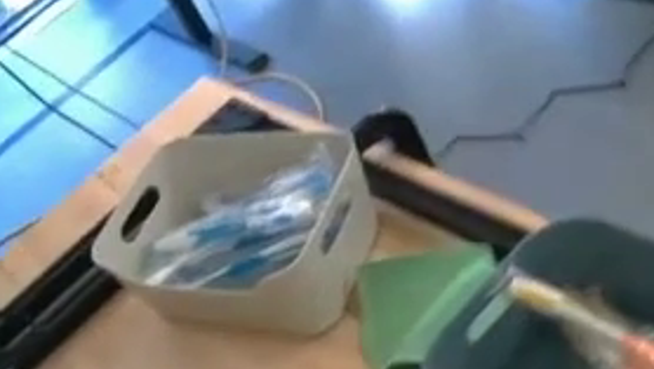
How far away does the point at column 285, row 59 sit from the point where this was shot? (in cm)
254
Is the point at column 74, row 139 or is the point at column 537, row 109 the farther one from the camera?
point at column 74, row 139
Guess how far the point at column 377, row 29 is from the lens. (in cm)
246
what depth is the point at column 457, row 125 at
(in cm)
199
